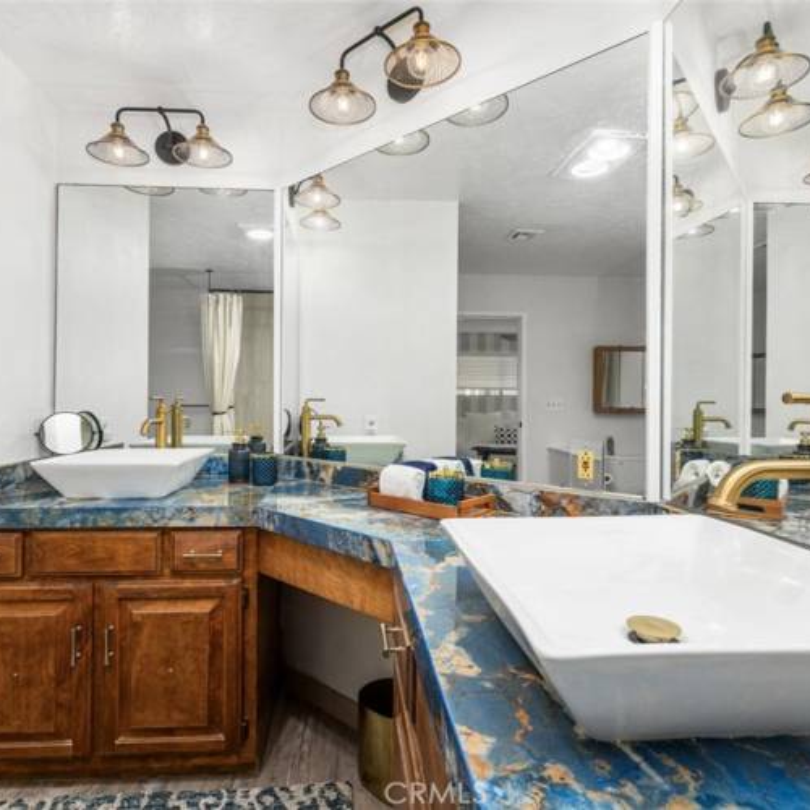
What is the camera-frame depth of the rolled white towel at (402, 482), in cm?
160.8
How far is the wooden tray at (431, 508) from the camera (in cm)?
152.5
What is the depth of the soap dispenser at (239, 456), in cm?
219.3
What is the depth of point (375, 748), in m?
1.647
